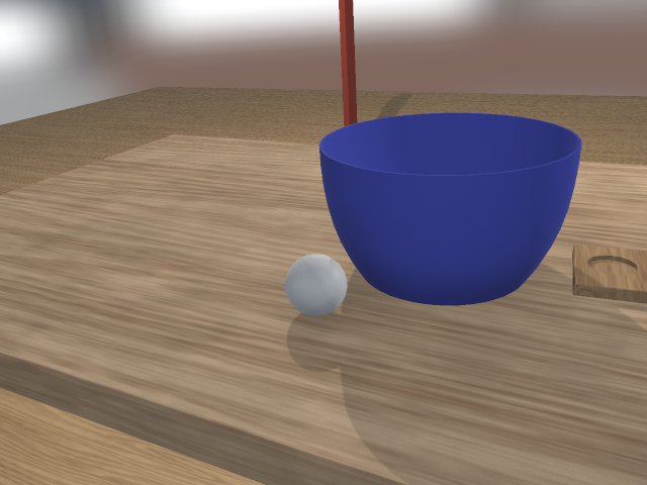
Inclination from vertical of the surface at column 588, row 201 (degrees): 90
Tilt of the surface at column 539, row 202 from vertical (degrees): 4
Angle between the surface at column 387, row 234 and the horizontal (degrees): 80
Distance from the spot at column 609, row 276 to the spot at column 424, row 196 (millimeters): 152
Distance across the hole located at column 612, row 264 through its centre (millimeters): 31
